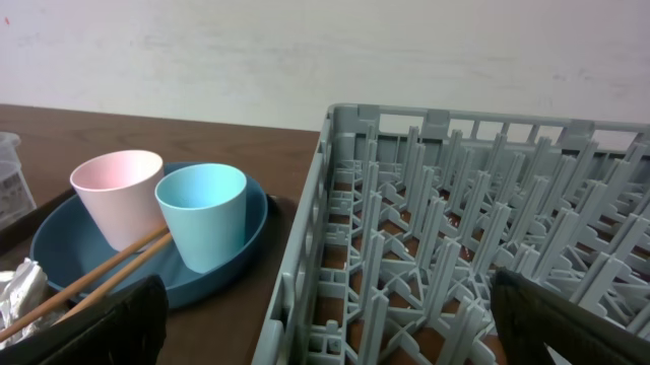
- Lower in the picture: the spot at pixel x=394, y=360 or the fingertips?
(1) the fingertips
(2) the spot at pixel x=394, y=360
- 2
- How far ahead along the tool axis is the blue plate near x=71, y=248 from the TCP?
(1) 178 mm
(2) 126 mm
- 1
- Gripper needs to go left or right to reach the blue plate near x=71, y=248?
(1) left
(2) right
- 1
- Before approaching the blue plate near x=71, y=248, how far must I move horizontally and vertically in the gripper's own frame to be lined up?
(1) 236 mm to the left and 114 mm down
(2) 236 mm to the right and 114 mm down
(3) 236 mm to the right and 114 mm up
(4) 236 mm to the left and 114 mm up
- 1
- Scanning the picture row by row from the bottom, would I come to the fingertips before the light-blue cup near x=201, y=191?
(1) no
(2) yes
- 2
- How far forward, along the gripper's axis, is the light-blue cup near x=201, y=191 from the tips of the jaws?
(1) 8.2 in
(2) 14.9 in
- 1
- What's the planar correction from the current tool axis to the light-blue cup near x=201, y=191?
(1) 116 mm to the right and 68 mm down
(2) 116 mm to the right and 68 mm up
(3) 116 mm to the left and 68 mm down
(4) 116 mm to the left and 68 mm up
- 3
